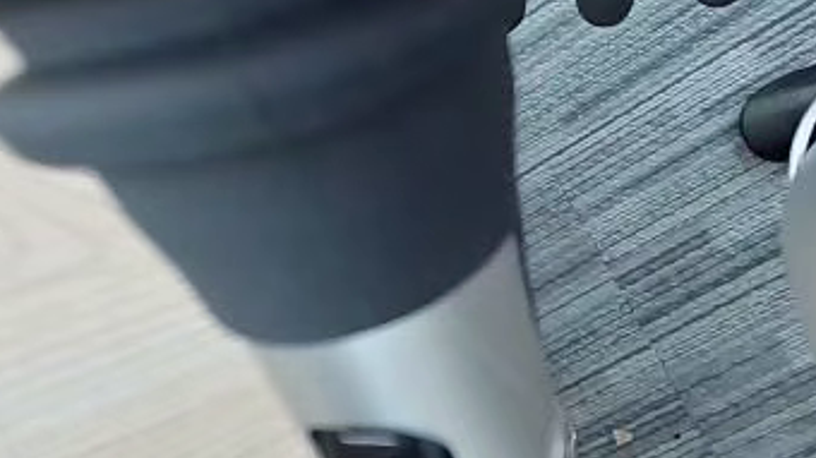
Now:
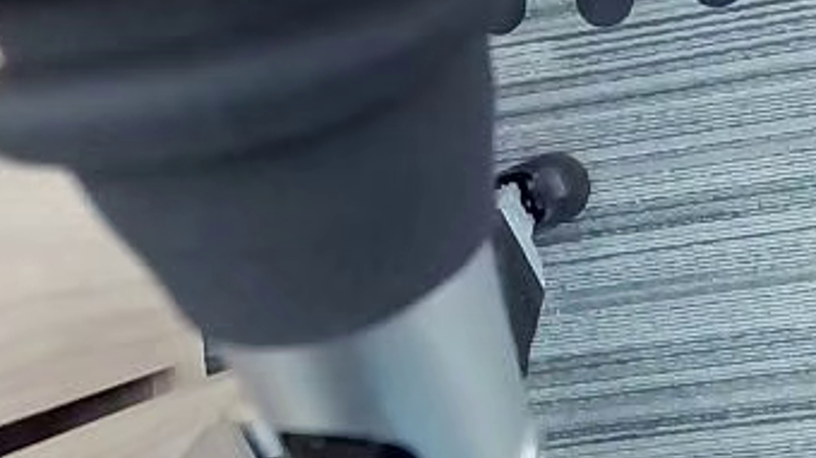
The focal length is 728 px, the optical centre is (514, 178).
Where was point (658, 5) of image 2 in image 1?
out of view
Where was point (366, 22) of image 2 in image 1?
on the gripper
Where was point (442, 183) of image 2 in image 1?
on the gripper
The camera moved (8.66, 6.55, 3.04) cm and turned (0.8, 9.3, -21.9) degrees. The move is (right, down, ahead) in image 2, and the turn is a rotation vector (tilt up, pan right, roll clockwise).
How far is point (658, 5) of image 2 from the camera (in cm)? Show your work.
Same point in image 1: out of view, so can't triangulate
Estimated depth ≈ 55.8 cm
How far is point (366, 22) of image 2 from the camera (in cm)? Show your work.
Same point in image 1: it moves with the camera, so can't triangulate
Estimated depth ≈ 5.7 cm
